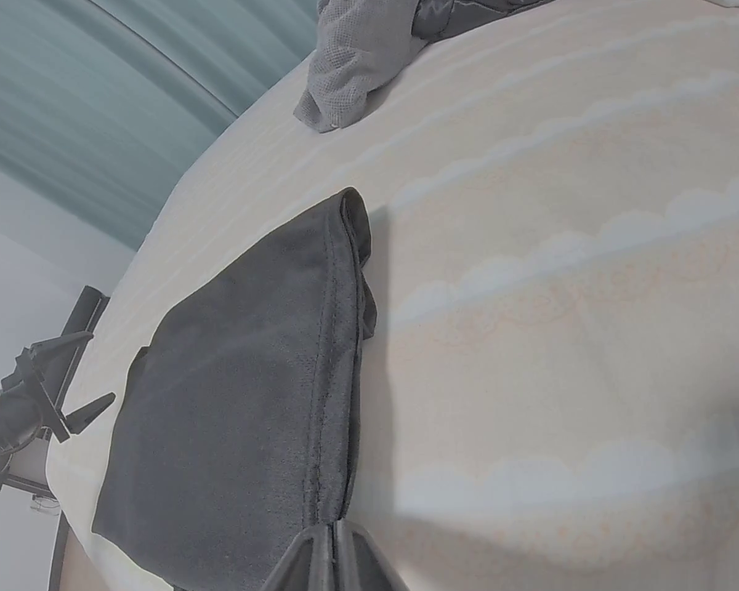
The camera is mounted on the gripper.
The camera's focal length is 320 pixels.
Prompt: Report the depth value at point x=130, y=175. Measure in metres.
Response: 1.685 metres.

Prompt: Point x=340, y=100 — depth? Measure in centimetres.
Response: 28.8 centimetres.

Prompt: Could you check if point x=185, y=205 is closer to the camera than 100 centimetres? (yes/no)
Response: Yes.

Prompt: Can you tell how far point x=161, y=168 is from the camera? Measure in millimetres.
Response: 1670 millimetres.

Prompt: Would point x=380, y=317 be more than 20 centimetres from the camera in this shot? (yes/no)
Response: No.

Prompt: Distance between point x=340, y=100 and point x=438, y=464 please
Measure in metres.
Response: 0.312 metres.

